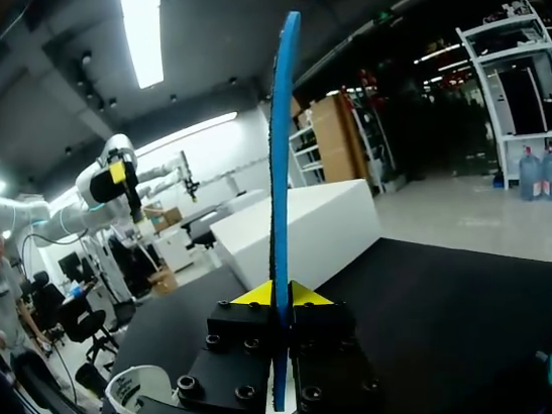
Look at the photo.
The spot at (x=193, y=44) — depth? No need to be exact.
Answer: About 2.5 metres
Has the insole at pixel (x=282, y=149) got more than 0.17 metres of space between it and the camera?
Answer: No
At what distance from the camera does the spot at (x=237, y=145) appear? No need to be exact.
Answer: About 4.7 metres
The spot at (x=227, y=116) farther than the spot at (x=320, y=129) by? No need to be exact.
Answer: About 1.2 metres
